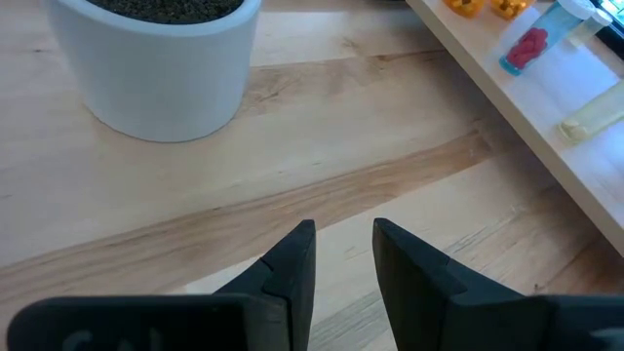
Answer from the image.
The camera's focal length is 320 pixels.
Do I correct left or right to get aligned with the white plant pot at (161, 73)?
left
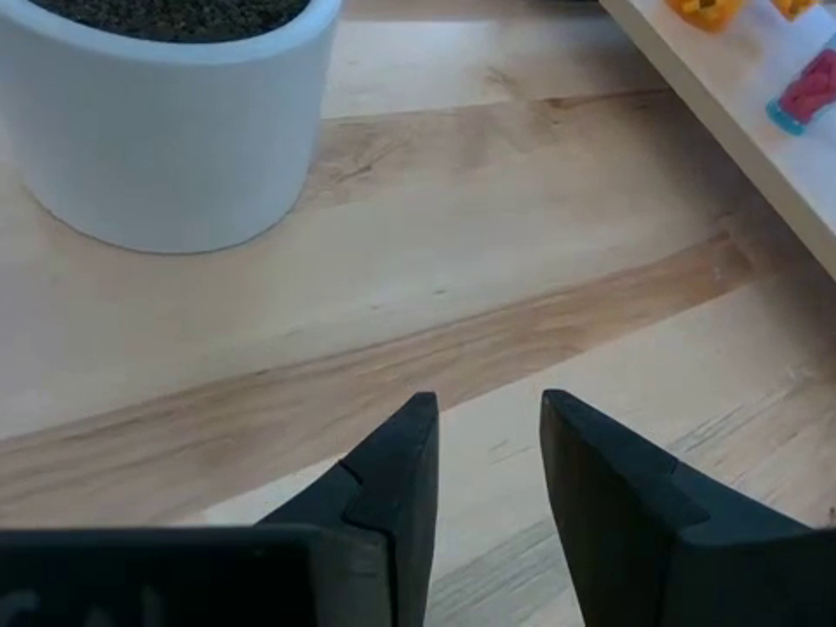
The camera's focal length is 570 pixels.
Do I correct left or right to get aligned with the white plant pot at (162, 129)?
left
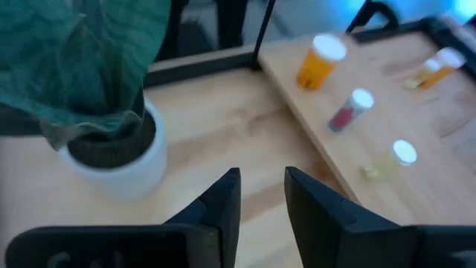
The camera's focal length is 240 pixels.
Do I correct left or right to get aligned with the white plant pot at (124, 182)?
left
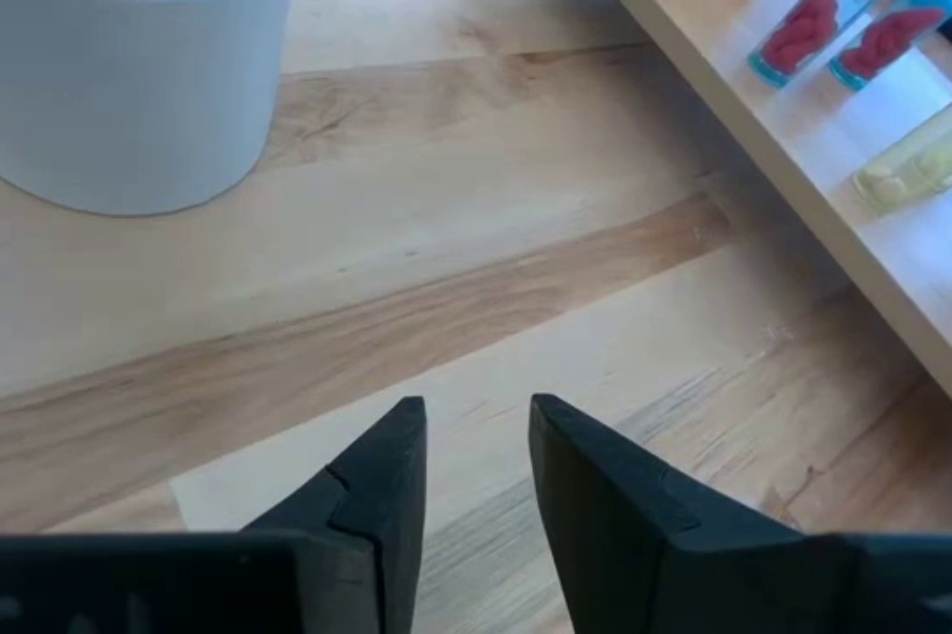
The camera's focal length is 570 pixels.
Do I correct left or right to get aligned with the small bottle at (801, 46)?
right
